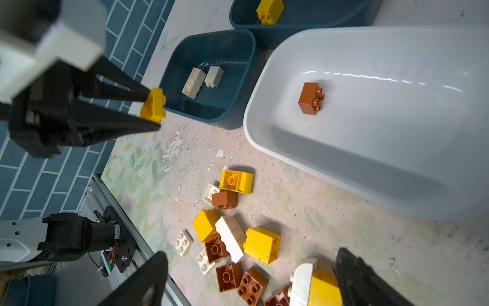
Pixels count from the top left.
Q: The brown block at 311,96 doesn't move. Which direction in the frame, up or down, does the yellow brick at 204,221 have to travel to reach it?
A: Up.
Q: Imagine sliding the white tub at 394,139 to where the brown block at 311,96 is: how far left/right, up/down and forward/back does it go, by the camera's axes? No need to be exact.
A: Left 9 centimeters, up 6 centimeters and forward 3 centimeters.
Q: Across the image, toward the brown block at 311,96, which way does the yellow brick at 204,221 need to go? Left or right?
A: Right.
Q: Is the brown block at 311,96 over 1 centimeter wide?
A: Yes.
